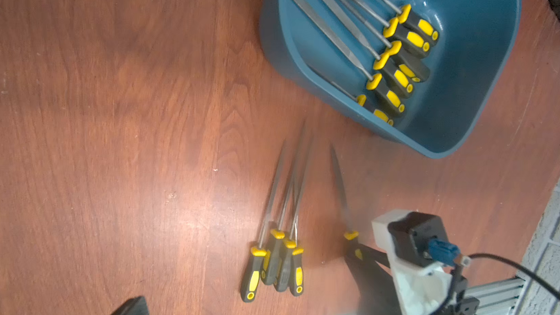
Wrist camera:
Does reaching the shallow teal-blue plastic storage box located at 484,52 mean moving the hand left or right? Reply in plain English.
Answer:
Confirmed: right.
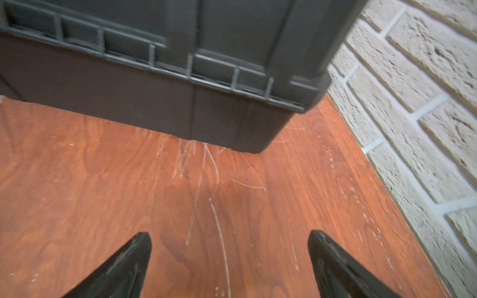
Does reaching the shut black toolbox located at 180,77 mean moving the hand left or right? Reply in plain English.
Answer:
Confirmed: left.
